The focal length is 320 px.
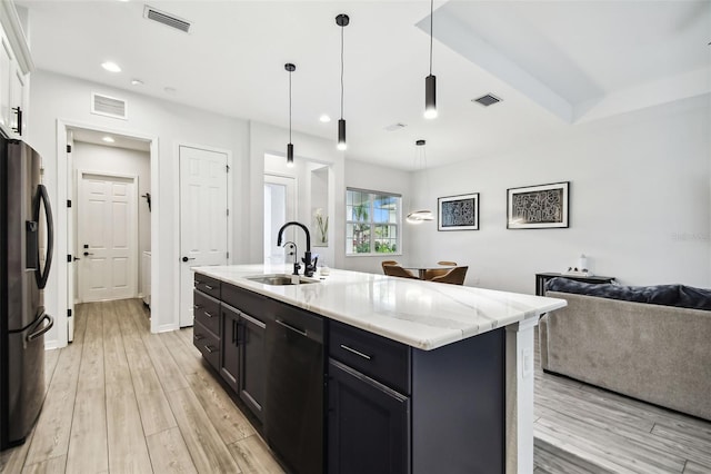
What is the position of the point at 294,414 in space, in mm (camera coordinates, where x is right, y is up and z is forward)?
(-284, -830, 1517)

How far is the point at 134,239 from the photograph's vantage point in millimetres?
5996

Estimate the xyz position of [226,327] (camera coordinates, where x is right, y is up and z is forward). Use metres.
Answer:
(-0.94, -0.66, 2.35)

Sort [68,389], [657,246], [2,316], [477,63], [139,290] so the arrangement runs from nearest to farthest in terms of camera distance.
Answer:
[2,316]
[68,389]
[477,63]
[657,246]
[139,290]

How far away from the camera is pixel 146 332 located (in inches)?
155

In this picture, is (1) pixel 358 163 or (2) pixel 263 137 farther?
(1) pixel 358 163

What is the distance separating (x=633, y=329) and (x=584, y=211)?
3.32 m

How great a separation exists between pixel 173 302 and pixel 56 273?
1179 mm

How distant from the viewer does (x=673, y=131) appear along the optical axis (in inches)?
168

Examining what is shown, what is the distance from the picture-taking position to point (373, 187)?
7.27 m

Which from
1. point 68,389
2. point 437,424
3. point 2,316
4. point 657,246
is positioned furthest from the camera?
point 657,246

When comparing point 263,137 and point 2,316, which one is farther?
point 263,137

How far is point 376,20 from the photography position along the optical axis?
2559 mm

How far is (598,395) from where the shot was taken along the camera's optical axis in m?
2.44

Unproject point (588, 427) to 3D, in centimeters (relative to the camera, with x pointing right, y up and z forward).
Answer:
(146, -119, 203)

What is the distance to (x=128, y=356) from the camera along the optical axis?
314 cm

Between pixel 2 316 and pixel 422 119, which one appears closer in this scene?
pixel 2 316

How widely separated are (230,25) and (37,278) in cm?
231

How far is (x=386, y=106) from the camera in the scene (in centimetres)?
415

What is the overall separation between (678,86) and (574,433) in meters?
4.23

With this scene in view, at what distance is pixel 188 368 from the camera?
2857 millimetres

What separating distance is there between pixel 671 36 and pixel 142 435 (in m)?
5.41

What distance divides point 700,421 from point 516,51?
3.40 metres
